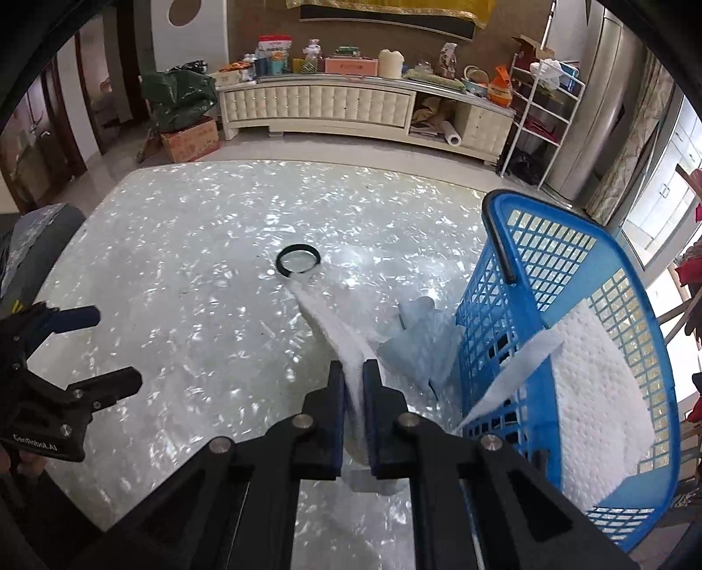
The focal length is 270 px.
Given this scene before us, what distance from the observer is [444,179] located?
121.9cm

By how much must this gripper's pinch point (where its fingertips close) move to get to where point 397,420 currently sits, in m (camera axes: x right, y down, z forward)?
(0.013, 0.002, -0.051)

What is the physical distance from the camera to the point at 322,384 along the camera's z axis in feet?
0.708

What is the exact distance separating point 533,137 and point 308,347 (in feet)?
6.312

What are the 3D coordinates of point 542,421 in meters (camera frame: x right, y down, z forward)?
(0.076, 0.049, 0.080)

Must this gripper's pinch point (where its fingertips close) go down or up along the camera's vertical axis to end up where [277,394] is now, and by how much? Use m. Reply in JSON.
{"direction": "down", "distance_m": 0.043}

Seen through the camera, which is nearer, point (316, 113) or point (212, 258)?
point (212, 258)

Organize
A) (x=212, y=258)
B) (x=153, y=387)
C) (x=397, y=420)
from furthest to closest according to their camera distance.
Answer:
(x=212, y=258) → (x=153, y=387) → (x=397, y=420)

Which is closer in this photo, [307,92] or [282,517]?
[282,517]

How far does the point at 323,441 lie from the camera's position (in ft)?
0.239

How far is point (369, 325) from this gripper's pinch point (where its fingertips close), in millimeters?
123

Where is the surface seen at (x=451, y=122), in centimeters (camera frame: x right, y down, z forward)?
(63.7, -113.7, 138.3)

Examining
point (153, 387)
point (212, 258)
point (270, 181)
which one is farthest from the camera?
point (270, 181)

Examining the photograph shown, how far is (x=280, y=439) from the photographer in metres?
0.069

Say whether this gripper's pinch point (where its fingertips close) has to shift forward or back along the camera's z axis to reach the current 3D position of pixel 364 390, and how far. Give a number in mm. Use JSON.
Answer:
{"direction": "back", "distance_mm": 27}

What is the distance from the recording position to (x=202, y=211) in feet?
1.093

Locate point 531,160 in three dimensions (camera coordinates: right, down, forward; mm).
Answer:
(1152, -895, 1290)

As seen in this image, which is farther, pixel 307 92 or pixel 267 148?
pixel 267 148

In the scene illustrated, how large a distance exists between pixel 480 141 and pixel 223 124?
1.569m

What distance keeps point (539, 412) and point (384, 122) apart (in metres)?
1.579

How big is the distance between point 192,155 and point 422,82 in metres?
1.357

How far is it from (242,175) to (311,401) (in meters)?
0.415

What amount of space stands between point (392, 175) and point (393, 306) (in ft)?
0.825

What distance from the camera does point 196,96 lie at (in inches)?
38.90

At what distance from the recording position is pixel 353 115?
4.103ft

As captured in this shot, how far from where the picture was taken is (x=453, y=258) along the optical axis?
30.8 centimetres

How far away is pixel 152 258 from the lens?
28.1 cm
